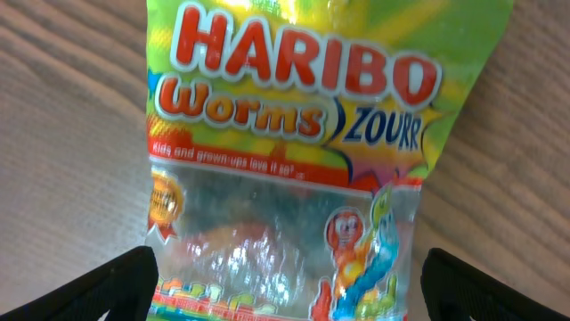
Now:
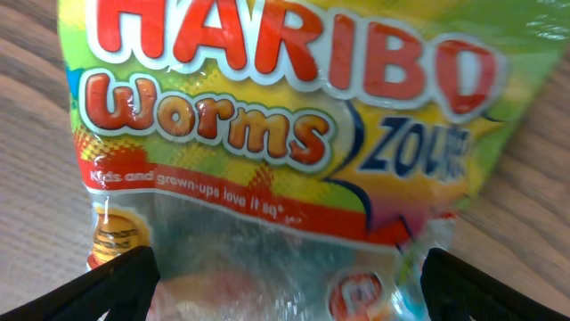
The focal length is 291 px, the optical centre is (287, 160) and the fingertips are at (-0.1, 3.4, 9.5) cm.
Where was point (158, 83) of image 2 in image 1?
[211, 86]
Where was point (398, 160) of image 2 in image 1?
[368, 134]
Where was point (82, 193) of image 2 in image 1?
[145, 165]
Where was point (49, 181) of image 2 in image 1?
[120, 158]
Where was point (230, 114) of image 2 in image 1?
[257, 108]
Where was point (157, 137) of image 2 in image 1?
[202, 124]
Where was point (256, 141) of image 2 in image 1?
[275, 124]
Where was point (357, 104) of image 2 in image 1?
[341, 99]
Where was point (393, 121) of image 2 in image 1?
[364, 109]
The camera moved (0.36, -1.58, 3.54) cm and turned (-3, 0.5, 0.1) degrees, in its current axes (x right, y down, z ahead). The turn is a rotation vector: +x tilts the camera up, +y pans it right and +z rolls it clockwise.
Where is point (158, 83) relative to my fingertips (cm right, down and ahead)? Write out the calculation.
Match in image 1: (211, 86)
Lens distortion: small
Without the rotation = (211, 86) rotated by (3, -0.5, -0.1) degrees = (207, 69)
Disparity in x = 207 - 158 = 49 px
Pixels from centre = 207 - 287 = -80 px
Depth = (focal length * move right - pixels from centre * move ahead) / disparity = (291 * 0.36 - (-80) * 3.54) / 49 = (104.76 - (-283.2)) / 49 = 387.96 / 49 = 7.9 cm
Right of the camera = (x - centre x) * depth / focal length = (158 - 287) * 7.9 / 291 = -3.5 cm
Down from the camera = (y - centre y) * depth / focal length = (83 - 160) * 7.9 / 291 = -2.1 cm
Offset = (right, down, depth) - fingertips = (-3.5, -2.1, 7.9) - (-0.1, 3.4, 9.5) = (-3.4, -5.5, -1.6) cm
Between the fingers? no
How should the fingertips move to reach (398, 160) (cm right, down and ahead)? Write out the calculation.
Match in image 1: (368, 134)
Lens distortion: small
Without the rotation = (368, 134) rotated by (3, -0.5, -0.1) degrees = (366, 118)
Disparity in y = 118 - 160 = -42 px
Pixels from centre = 118 - 160 = -42 px
Depth = (focal length * move down - pixels from centre * move ahead) / disparity = (291 * (-1.58) - (-42) * 3.54) / (-42) = (-459.78 - (-148.68)) / (-42) = -311.1 / (-42) = 7.4 cm
Right of the camera = (x - centre x) * depth / focal length = (398 - 287) * 7.4 / 291 = 2.8 cm
Down from the camera = (y - centre y) * depth / focal length = (160 - 160) * 7.4 / 291 = 0.0 cm
Offset = (right, down, depth) - fingertips = (2.8, 0.0, 7.4) - (-0.1, 3.4, 9.5) = (2.9, -3.4, -2.1) cm
Between the fingers? no
